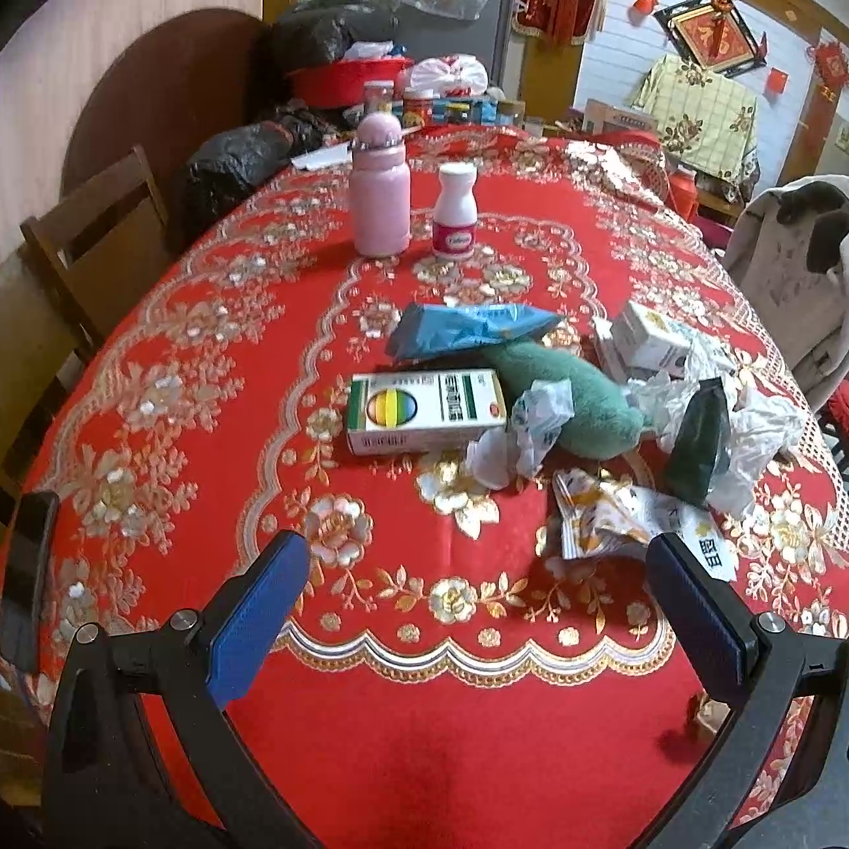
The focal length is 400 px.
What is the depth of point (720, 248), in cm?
128.7
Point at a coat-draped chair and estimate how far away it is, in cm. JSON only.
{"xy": [810, 287], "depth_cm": 65.6}
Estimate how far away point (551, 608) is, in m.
0.216
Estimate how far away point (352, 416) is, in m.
0.253
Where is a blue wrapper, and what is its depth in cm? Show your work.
Pixel: (471, 326)
Edges: (391, 332), (546, 333)
Span in pixels = sqrt((546 - 391)**2 + (333 - 332)**2) = 155 px
Actual span ~ 11.5 cm
Distance = focal length * actual span / span in pixels = 400 * 11.5 / 155 = 29.7 cm
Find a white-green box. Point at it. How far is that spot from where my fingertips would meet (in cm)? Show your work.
Where the fingertips would meet: pixel (476, 532), depth ~ 13.1 cm
White-green box: pixel (425, 410), depth ~ 26.1 cm
Ahead = object depth - fingertip depth = 26.1 - 13.1 = 13.0 cm
Right of the fingertips ~ -3.4 cm
Down from the fingertips ~ -4.6 cm
Distance = sqrt(ahead**2 + right**2 + down**2) = sqrt(13.0**2 + (-3.4)**2 + (-4.6)**2) = 14.2 cm
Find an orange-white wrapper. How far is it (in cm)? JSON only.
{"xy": [621, 523], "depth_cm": 19.4}
